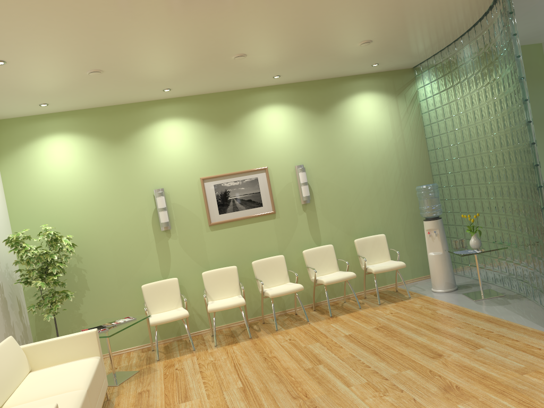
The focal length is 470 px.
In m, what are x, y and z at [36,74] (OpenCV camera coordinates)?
(-2.33, -1.28, 4.66)

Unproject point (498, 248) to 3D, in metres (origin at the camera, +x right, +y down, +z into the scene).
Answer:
(2.77, 0.55, 5.78)

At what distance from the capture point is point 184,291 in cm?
661

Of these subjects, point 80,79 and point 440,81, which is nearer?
point 80,79

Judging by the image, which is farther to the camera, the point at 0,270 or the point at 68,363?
the point at 0,270

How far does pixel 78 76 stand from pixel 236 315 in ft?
12.4

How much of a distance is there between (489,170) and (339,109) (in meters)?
2.34

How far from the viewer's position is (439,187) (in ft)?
24.4

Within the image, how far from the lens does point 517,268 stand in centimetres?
576

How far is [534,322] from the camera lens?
4829 millimetres

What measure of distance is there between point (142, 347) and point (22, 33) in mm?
4320

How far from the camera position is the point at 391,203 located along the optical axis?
738 cm

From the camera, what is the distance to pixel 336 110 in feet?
23.6

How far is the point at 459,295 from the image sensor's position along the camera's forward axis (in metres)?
6.27

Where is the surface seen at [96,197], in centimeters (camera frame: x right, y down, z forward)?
(-236, -8, 636)

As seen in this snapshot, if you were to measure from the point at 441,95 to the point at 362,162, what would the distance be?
4.91 ft

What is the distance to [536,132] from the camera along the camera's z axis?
8053mm

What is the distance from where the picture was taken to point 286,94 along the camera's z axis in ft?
23.0

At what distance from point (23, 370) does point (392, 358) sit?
3450mm

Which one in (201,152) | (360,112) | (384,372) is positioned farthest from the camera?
(360,112)

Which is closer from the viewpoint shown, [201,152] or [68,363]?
[68,363]

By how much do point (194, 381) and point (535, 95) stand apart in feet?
23.6

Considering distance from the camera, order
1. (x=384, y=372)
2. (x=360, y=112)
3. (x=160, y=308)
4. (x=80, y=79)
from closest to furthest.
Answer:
(x=384, y=372)
(x=80, y=79)
(x=160, y=308)
(x=360, y=112)
